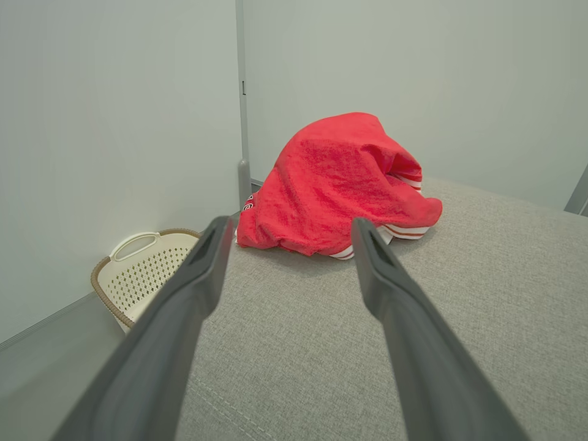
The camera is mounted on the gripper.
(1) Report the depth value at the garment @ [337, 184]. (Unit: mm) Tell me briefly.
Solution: The garment @ [337, 184] is at a depth of 312 mm.
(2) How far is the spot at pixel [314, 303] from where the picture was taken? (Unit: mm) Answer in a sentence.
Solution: The spot at pixel [314, 303] lies at roughly 277 mm from the camera.
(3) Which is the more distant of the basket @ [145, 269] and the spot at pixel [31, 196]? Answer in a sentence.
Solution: Depth comparison of the basket @ [145, 269] and the spot at pixel [31, 196]: the farther is the basket @ [145, 269].
